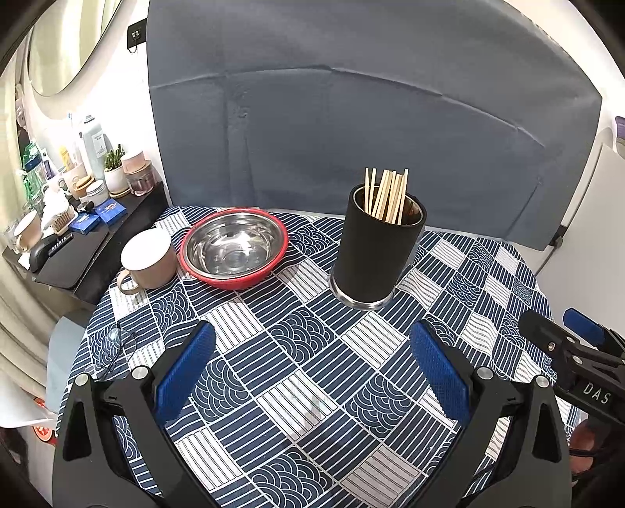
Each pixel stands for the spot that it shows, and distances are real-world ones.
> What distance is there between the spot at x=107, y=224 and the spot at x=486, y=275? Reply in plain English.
That's roughly 847 millimetres.
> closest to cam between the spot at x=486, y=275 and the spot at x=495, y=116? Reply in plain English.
Pretty sure it's the spot at x=495, y=116.
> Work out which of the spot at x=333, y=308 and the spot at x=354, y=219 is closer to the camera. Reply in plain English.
The spot at x=354, y=219 is nearer the lens.
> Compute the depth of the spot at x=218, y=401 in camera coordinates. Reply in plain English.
247 millimetres.
